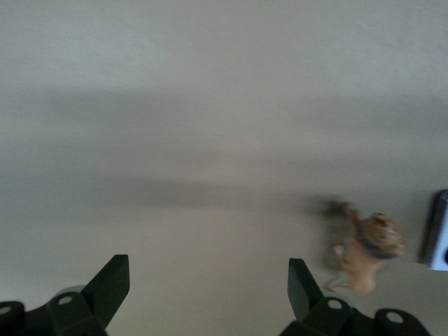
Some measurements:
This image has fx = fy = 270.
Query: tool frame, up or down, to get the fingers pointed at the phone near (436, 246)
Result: Move down.
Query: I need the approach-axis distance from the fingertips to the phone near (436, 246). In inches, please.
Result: 4.1 inches along the approach axis.
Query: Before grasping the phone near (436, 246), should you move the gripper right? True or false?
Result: True.
